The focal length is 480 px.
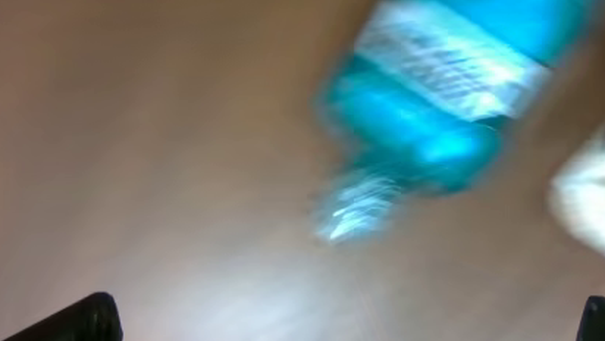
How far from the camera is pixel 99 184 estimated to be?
11.96 inches

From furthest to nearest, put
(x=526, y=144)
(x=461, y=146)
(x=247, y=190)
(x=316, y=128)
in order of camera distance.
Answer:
(x=247, y=190), (x=316, y=128), (x=526, y=144), (x=461, y=146)

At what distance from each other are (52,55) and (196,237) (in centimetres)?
14.0

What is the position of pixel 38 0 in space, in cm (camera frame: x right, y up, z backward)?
(-15.5, 10.1, -29.2)

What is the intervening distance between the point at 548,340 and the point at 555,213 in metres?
0.064

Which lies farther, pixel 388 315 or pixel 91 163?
pixel 91 163

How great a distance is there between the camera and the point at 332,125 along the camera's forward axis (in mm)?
241

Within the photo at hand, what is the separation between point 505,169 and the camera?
0.214 metres

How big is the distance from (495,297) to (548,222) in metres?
0.046

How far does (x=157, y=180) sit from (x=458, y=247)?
173mm

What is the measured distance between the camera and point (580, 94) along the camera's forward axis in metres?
0.196

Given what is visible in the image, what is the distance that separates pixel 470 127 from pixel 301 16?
0.104 m

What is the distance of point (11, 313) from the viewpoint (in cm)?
35.6

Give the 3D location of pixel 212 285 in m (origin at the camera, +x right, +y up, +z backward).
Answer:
(-0.052, -0.067, -0.289)

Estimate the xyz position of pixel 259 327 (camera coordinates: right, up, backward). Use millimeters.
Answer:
(-24, -90, -283)

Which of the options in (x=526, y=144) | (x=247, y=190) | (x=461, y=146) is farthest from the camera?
(x=247, y=190)

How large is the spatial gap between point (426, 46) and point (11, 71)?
0.866 feet

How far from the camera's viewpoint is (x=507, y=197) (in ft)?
0.712

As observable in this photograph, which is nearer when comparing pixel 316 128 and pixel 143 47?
pixel 316 128

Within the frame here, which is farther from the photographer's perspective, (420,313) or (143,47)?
(143,47)

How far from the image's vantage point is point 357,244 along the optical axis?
250mm

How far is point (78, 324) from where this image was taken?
8.7 centimetres

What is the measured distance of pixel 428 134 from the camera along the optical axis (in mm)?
186
